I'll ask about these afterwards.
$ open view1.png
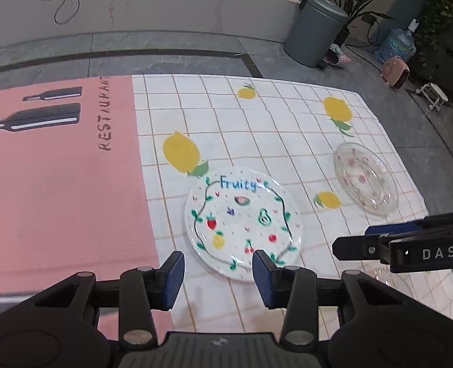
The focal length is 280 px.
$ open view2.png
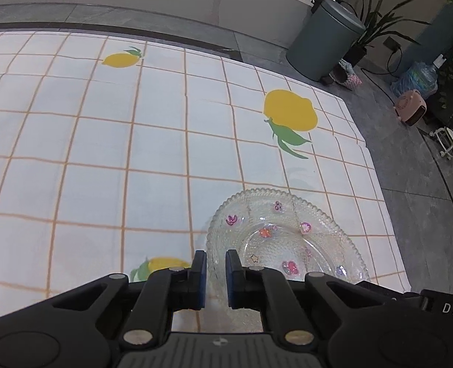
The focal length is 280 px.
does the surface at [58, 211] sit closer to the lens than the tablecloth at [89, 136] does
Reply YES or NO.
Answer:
YES.
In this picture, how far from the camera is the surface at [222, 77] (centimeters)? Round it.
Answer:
Approximately 31cm.
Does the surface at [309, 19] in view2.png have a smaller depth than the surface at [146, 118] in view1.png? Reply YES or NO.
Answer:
NO.
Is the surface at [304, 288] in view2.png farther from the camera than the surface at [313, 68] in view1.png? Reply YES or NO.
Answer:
NO.
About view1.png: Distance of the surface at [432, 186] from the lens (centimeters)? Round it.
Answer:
Approximately 127cm.
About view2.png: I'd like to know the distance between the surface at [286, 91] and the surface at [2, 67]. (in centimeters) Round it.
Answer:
Approximately 35cm.
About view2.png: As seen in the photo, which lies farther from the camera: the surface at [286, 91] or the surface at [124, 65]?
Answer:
The surface at [286, 91].
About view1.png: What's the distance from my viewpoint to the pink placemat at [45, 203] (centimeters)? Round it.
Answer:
Approximately 27cm.
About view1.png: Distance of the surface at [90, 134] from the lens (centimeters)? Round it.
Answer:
Approximately 34cm.
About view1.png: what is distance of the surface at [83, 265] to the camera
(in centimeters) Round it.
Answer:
Approximately 25cm.
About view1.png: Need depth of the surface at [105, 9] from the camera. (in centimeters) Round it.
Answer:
Approximately 105cm.
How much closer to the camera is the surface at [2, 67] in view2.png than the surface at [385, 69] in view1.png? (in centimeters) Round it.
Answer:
163cm.
